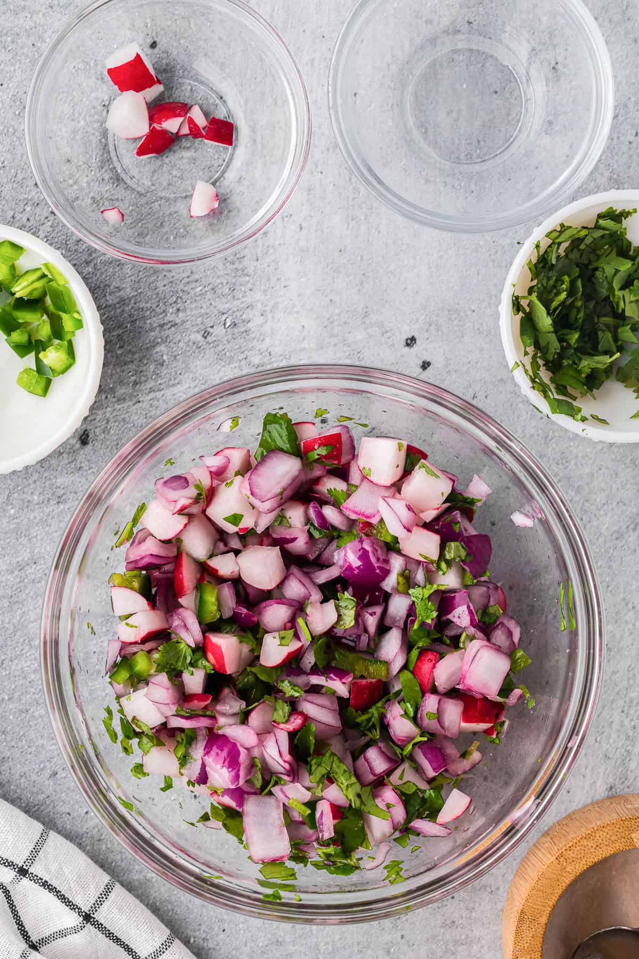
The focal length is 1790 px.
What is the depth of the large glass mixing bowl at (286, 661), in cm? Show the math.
Opposite edges: (42, 644), (604, 644)
Actual size ≈ 20.4 cm
Apparent size = 604 - 42 = 562 px
Distance from the camera = focal length × actual size / apparent size = 1790 × 20.4 / 562 = 65.0 cm
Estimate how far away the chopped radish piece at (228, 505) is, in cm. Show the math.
Opposite edges: (220, 484), (240, 533)
Actual size ≈ 1.8 cm
Apparent size = √((240 - 220)² + (533 - 484)²) = 53 px
Distance from the camera = focal length × actual size / apparent size = 1790 × 1.8 / 53 = 60.8 cm
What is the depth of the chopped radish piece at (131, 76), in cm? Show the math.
Opposite edges: (116, 50), (150, 101)
Actual size ≈ 2.3 cm
Apparent size = √((150 - 116)² + (101 - 50)²) = 61 px
Distance from the camera = focal length × actual size / apparent size = 1790 × 2.3 / 61 = 67.5 cm
